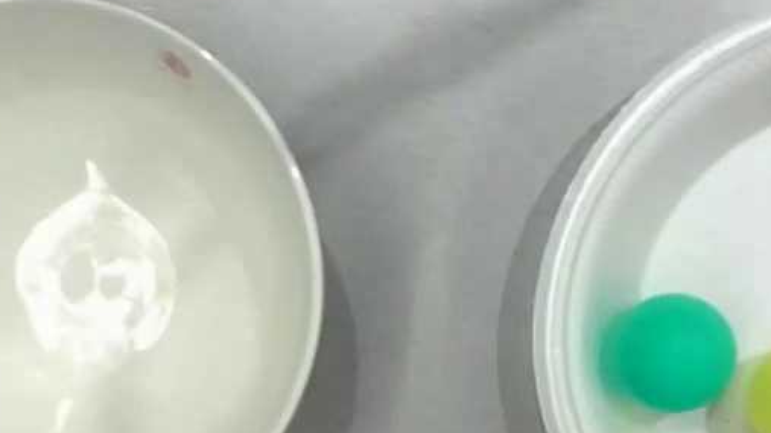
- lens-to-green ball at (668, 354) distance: 37 centimeters
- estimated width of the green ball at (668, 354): 4 centimeters
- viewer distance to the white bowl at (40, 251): 40 centimeters
